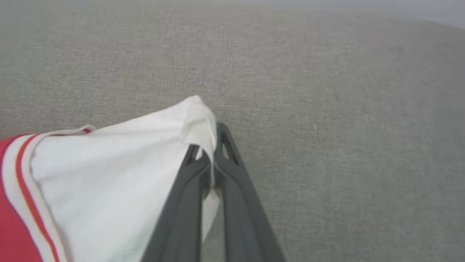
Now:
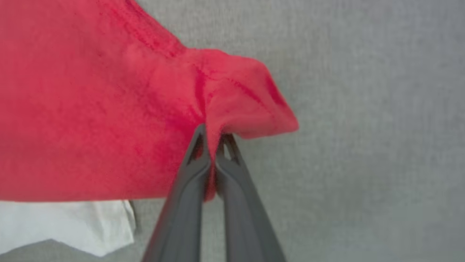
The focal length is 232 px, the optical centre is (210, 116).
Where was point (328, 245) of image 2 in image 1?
out of view
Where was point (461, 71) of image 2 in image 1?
out of view
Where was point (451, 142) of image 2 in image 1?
out of view
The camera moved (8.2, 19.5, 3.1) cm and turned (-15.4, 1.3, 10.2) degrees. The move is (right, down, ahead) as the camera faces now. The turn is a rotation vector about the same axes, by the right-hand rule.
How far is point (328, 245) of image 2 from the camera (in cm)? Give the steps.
In image 1: out of view, so can't triangulate
Estimated depth: about 15.5 cm
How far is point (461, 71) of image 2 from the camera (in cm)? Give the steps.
In image 1: out of view, so can't triangulate
Estimated depth: about 15.0 cm
